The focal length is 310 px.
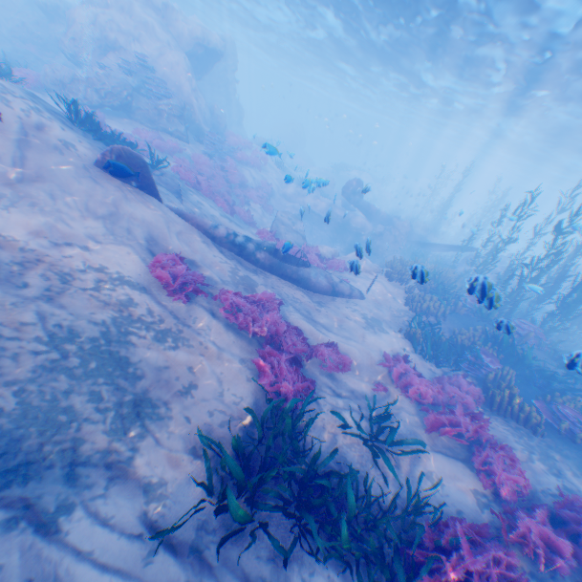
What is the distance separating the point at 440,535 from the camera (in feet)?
16.5

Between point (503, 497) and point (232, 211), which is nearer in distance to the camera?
point (503, 497)

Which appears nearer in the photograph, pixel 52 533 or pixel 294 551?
pixel 52 533

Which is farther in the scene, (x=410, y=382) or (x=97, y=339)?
(x=410, y=382)

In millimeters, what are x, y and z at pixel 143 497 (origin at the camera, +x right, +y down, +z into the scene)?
(-2051, 2884, 4283)

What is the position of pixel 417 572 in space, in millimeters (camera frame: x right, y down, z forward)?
(1953, 4360, 4656)

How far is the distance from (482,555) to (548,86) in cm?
2524

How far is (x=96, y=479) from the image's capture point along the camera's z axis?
4.20 m

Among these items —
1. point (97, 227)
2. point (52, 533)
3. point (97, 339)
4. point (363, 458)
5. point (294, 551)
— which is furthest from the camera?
point (97, 227)

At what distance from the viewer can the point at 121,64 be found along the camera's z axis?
18.5m

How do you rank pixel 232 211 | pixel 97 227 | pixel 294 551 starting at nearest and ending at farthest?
pixel 294 551 < pixel 97 227 < pixel 232 211

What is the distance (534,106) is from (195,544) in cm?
3161

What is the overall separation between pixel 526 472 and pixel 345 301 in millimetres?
7460

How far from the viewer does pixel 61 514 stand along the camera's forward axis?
12.3ft

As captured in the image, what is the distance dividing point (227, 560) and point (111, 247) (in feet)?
21.6

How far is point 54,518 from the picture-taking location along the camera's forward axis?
370cm

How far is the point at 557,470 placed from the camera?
7071 millimetres

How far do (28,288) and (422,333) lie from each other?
11556 mm

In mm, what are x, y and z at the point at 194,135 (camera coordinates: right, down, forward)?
(-6204, -10033, 19919)

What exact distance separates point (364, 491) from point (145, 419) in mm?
4175

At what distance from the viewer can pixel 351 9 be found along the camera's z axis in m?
20.1

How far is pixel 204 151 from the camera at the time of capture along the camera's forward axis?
1968 centimetres

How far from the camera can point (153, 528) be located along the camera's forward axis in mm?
4070
